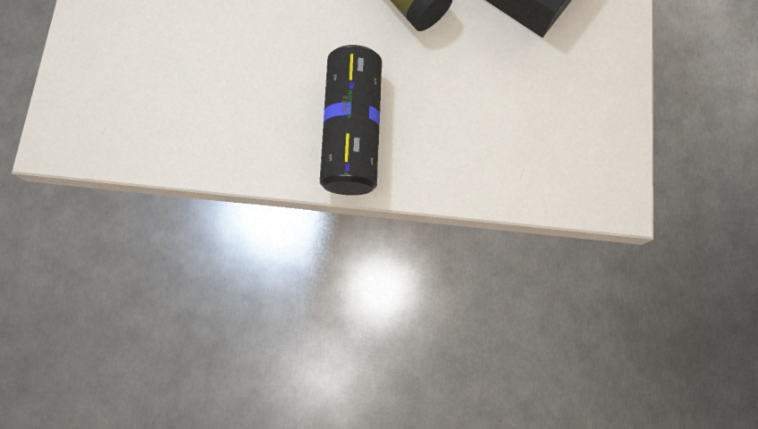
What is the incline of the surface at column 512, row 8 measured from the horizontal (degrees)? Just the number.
90
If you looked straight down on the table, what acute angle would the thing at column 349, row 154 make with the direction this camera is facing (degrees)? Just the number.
1
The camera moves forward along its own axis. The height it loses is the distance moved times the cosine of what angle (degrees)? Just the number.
14
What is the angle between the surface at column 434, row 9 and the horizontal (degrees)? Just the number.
90
